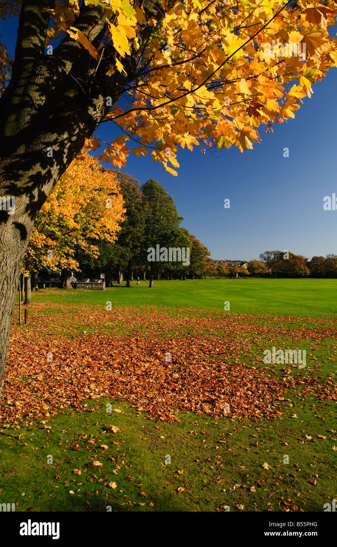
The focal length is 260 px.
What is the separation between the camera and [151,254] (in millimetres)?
36094

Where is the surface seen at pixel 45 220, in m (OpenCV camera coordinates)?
(-7.55, -3.23, 15.83)

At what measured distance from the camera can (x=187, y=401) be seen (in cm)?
599

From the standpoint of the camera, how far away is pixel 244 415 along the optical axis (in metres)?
5.45

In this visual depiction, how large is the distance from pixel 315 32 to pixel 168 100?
5.97 feet

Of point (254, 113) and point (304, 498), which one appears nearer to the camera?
point (254, 113)

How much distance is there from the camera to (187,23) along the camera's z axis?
288 centimetres

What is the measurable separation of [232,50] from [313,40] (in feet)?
2.21

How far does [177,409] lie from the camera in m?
5.66

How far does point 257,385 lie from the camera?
6.88 m

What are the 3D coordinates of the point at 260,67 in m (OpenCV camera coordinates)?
(0.87, -1.96, 2.45)

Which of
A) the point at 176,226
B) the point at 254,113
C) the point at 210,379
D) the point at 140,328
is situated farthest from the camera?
the point at 176,226

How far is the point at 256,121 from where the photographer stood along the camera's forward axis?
2.81m

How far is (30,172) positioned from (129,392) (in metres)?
5.58

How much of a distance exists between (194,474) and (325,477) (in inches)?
75.2

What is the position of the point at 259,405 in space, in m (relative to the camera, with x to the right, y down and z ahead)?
(2.07, 3.01, 5.85)

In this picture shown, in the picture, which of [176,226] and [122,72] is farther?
[176,226]

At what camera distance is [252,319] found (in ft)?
55.2

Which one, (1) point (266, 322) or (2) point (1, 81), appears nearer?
(2) point (1, 81)

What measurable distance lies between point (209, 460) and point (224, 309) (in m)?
17.1

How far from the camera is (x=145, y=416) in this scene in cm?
536

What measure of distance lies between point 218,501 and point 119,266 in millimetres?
42061

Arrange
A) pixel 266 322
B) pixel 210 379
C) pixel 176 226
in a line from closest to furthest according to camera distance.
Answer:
pixel 210 379
pixel 266 322
pixel 176 226
